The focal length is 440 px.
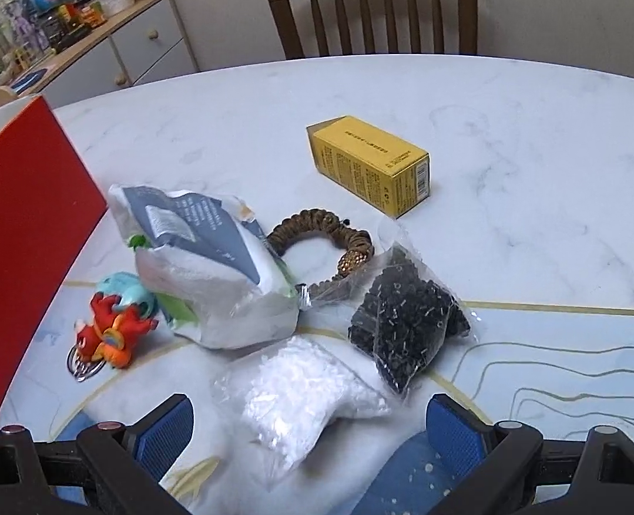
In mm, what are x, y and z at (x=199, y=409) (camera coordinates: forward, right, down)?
(188, -54, 69)

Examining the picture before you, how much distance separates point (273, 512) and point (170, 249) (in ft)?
0.361

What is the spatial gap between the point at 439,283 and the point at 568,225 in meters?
0.104

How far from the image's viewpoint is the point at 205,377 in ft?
0.653

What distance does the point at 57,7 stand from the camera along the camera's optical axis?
2.544 ft

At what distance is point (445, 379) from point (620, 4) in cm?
111.8

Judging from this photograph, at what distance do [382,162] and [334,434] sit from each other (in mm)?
141

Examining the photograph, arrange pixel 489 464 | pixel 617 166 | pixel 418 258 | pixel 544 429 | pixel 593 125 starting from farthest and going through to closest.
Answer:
pixel 593 125
pixel 617 166
pixel 418 258
pixel 544 429
pixel 489 464

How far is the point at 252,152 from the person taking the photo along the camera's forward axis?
1.056 ft

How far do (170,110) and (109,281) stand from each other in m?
0.248

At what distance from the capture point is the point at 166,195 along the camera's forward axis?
0.740ft

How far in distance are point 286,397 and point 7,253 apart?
198 mm

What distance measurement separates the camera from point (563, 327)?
180mm

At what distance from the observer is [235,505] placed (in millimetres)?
155

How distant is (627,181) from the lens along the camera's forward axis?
0.237 m

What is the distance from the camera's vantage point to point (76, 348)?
0.689 feet

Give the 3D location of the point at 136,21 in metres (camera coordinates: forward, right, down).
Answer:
(0.844, -0.406, -0.551)

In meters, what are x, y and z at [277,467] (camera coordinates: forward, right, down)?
(0.151, -0.015, 0.078)

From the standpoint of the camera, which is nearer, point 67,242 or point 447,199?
point 447,199

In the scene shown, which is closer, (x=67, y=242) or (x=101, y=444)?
(x=101, y=444)

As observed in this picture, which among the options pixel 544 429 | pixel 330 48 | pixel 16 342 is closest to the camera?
pixel 544 429

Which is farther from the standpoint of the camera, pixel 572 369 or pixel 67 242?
pixel 67 242

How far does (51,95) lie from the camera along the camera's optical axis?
0.636m
